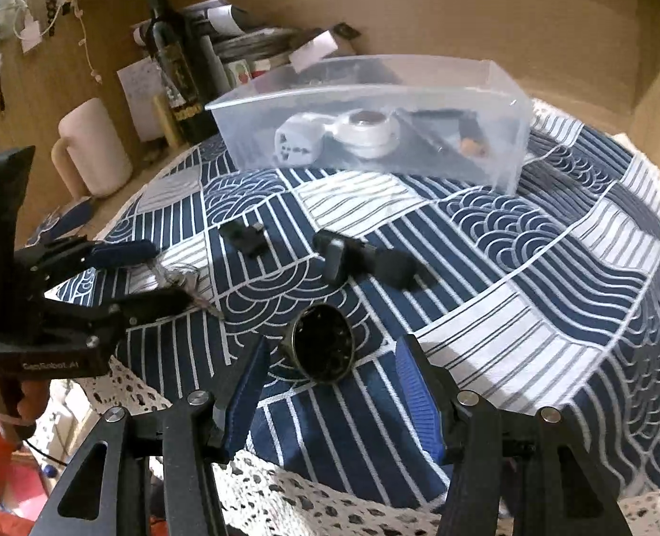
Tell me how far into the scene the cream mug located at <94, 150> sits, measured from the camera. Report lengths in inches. About 11.6 in
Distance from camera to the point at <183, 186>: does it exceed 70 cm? No
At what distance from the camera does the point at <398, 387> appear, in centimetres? About 11.3 cm
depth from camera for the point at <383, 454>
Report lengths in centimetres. About 9.4 cm
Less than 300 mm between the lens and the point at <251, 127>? Yes
